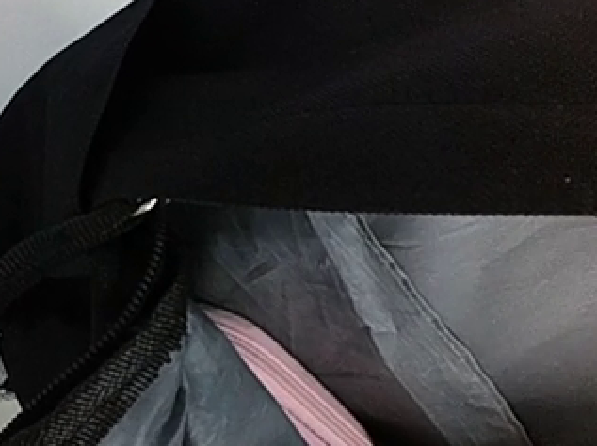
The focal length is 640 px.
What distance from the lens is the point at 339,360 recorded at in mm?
261

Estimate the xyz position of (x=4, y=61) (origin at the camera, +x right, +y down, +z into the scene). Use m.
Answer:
(-0.170, -0.095, 0.338)

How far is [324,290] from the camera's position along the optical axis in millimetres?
229

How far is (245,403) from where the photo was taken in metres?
0.15

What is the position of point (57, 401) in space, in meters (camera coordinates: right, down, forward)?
(-0.045, 0.035, 0.113)

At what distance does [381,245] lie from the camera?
0.691ft

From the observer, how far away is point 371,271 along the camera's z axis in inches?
8.31

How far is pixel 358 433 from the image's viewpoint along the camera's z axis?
28.9 cm

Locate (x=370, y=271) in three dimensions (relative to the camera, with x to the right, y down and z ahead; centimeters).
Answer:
(2.4, 1.6, 21.1)

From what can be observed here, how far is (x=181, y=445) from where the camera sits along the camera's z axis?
0.13 meters

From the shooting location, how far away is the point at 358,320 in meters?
0.23

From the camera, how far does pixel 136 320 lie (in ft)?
0.40
